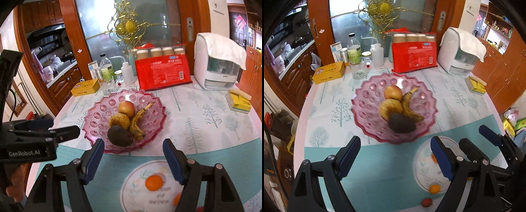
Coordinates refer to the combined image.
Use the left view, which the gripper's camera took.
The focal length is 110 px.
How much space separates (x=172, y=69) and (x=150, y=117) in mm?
277

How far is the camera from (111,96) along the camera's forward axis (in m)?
0.44

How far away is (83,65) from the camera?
683mm

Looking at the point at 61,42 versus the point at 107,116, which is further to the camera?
the point at 61,42

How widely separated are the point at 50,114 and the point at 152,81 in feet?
4.71

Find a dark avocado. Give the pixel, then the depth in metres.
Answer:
(119, 136), 0.270 metres

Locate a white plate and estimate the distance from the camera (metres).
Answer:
(136, 193), 0.204 metres

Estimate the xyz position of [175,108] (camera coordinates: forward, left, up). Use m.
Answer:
(0.405, -0.178, -0.009)

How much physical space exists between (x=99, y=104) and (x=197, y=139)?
38.5 centimetres

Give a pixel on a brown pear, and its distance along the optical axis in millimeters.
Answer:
(119, 121), 325 millimeters

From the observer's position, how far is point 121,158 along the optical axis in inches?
11.56

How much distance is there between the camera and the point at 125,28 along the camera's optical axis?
0.50 meters

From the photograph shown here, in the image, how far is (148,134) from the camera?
0.28 m

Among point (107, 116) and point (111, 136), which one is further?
point (107, 116)

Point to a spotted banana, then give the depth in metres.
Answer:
(134, 124), 0.330 metres

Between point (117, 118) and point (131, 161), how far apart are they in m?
0.14

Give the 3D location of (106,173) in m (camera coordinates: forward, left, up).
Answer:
(0.261, 0.075, -0.197)

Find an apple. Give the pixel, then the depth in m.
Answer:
(126, 108), 0.358 m

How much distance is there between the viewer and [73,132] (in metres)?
0.12

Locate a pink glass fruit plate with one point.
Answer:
(98, 114)

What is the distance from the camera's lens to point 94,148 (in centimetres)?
9.0

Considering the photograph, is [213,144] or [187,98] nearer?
[213,144]

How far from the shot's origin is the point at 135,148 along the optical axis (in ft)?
0.78
